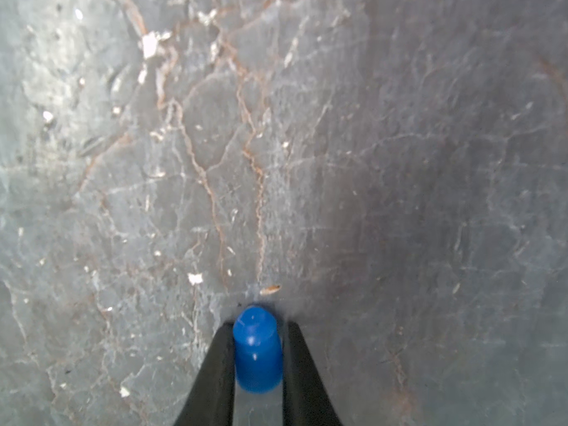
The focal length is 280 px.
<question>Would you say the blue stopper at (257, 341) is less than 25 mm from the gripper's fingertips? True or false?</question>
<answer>true</answer>
